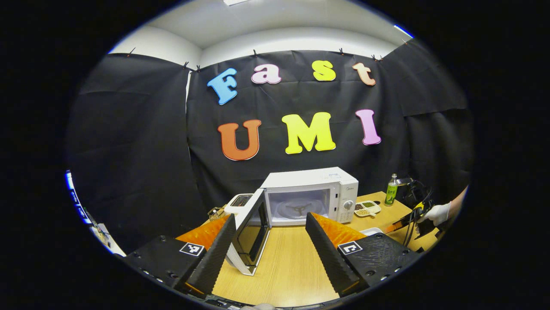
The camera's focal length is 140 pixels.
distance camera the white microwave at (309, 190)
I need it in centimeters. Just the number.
50.9

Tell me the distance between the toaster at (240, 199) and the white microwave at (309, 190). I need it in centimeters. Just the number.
32.7

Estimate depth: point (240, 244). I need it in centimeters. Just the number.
26.7

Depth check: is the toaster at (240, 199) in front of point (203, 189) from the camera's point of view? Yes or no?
yes

